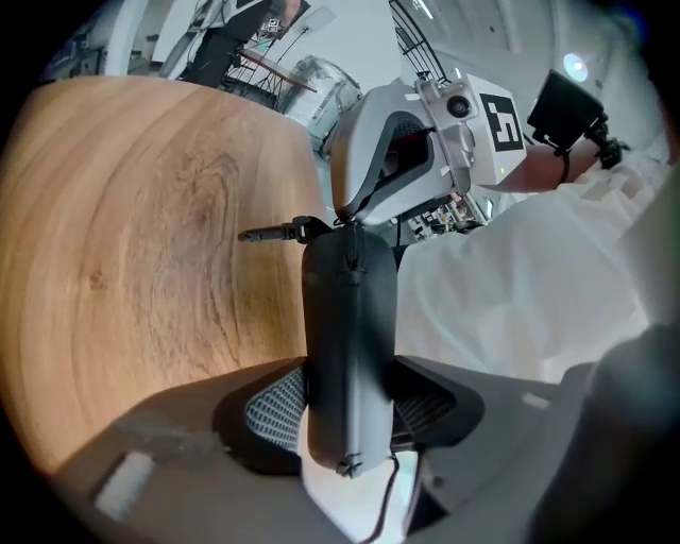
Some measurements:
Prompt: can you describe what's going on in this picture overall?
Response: it's a fisheye view from a gripper, with its jaws around a dark zippered item beside a wood-grain surface. another gripper-like device with a camera and a black-and-white marker is near the top, and there's wrinkled white material on the right. the background looks like a cluttered indoor workspace.

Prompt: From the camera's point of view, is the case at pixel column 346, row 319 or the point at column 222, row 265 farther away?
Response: the point at column 222, row 265

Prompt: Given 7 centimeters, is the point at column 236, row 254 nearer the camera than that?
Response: no

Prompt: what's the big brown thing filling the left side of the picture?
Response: it's a wooden surface with a visible grain, like a tabletop.

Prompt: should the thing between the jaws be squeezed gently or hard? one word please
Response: gently

